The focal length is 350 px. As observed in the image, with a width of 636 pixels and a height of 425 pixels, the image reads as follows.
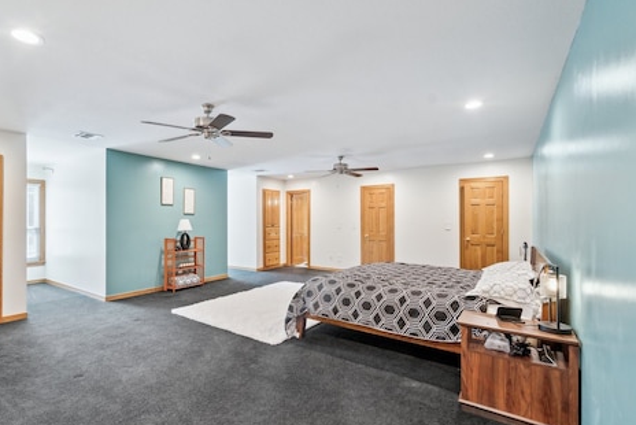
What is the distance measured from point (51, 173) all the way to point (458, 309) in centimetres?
734

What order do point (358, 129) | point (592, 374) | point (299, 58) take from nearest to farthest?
point (592, 374) → point (299, 58) → point (358, 129)

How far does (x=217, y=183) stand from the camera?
729cm

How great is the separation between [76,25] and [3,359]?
3.07 metres

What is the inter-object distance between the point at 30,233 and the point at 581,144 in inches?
329

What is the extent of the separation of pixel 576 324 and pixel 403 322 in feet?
4.18

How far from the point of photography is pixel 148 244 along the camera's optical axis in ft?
19.0

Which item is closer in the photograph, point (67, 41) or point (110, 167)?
point (67, 41)

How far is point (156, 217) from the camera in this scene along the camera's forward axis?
19.5 feet

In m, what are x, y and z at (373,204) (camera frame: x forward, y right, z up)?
(8.14, 1.19, 0.16)

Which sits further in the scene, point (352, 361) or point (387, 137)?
point (387, 137)

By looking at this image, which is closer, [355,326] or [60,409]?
[60,409]

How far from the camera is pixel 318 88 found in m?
3.05

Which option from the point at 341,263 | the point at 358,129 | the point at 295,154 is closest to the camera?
the point at 358,129

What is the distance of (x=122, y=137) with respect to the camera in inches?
176

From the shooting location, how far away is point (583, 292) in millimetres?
2103

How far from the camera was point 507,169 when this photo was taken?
691cm

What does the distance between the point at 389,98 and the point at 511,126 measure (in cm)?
202

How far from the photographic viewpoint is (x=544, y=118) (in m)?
4.18

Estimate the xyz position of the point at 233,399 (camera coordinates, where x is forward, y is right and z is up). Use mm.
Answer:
(2440, -634, -1376)

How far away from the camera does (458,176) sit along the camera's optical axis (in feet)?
23.9

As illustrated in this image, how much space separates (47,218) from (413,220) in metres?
7.56

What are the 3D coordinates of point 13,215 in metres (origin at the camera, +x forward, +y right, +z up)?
(4.01, -3.96, -0.05)
